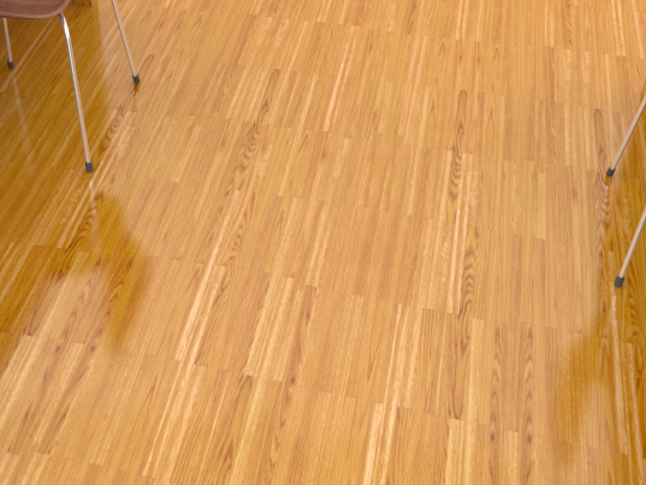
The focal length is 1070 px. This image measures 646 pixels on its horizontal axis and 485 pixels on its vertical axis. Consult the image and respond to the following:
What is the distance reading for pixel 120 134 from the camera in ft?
8.98

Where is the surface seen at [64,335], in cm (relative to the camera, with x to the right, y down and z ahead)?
(-53, 19, 219)

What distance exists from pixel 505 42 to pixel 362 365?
138cm

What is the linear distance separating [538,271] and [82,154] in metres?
1.15

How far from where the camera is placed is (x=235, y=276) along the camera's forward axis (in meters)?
2.35

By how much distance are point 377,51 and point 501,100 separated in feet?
1.33

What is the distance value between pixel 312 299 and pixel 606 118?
1.07m

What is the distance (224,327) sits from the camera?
87.7 inches

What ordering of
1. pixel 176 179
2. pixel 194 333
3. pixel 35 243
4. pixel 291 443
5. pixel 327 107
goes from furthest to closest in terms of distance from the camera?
pixel 327 107 > pixel 176 179 > pixel 35 243 > pixel 194 333 > pixel 291 443

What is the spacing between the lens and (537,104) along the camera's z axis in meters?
2.92

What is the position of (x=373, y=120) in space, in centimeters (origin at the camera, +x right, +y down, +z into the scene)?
(13, -32, 283)

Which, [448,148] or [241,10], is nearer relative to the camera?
[448,148]

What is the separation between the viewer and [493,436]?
2.04 meters

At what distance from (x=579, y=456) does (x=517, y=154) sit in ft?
3.15

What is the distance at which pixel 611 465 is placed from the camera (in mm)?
1999

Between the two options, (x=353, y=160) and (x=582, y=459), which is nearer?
(x=582, y=459)

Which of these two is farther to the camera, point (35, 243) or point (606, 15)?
point (606, 15)

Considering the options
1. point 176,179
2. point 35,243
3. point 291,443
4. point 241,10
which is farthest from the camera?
point 241,10

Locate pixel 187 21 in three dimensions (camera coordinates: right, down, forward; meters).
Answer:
(-0.41, -0.66, 3.19)

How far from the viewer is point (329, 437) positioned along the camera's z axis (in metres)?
2.02

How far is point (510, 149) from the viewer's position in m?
2.75

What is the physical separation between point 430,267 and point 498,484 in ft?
1.94

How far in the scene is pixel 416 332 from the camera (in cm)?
224
